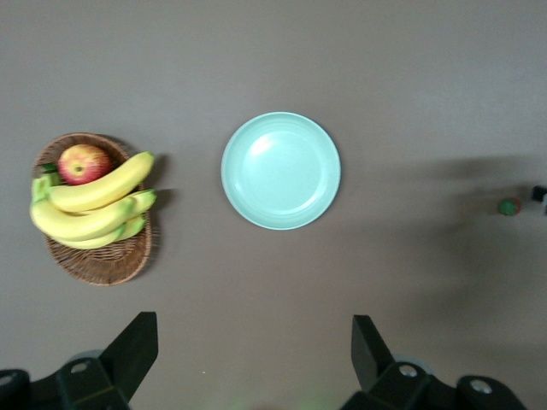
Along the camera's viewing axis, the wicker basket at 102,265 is 629 mm out.
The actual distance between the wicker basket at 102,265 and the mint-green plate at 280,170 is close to 385 mm.
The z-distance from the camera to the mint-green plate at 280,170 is 576 mm.
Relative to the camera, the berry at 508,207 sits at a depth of 564 mm.
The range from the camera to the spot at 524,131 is 543 mm.
